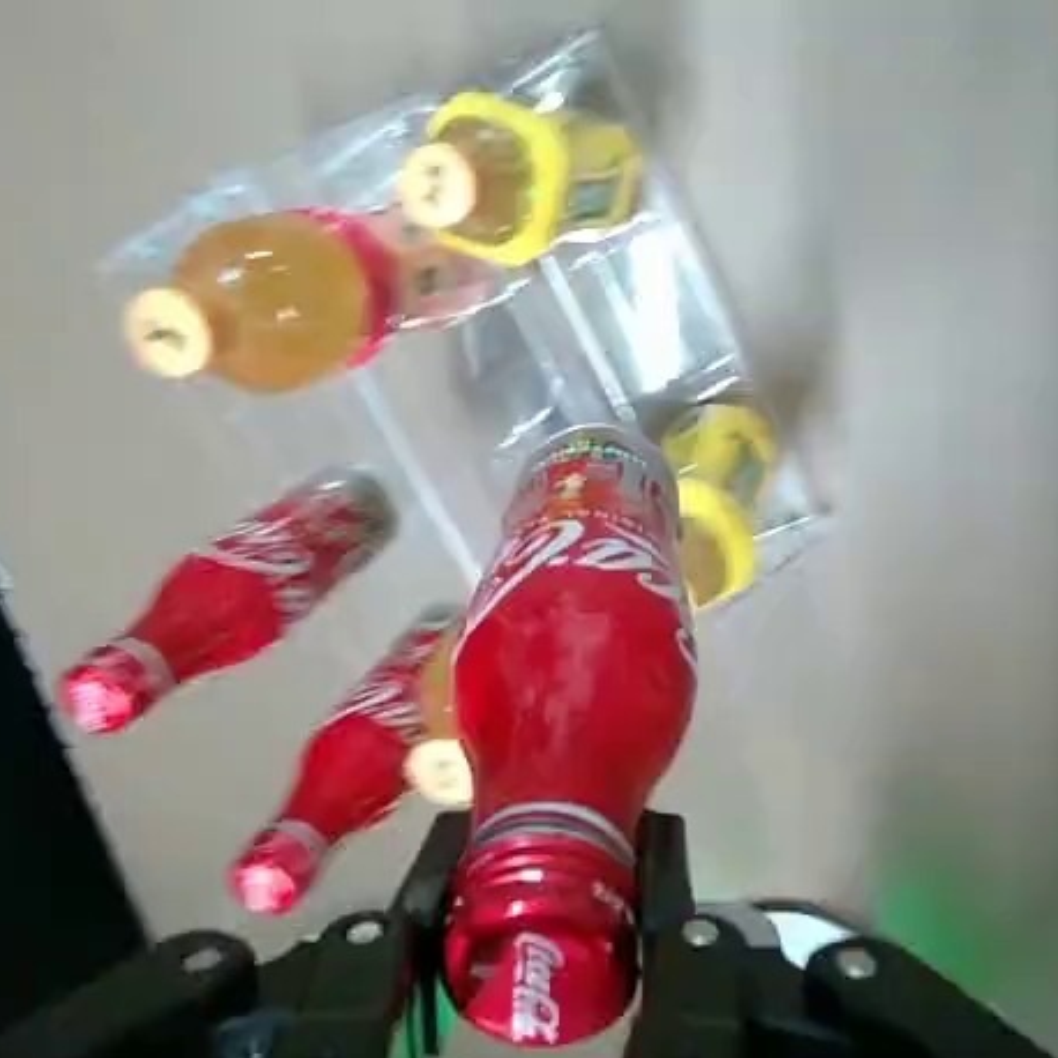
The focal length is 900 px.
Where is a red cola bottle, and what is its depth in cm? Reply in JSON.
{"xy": [576, 671], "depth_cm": 16.6}
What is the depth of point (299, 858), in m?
0.332
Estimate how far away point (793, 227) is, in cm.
50.2
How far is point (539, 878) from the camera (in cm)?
12.2
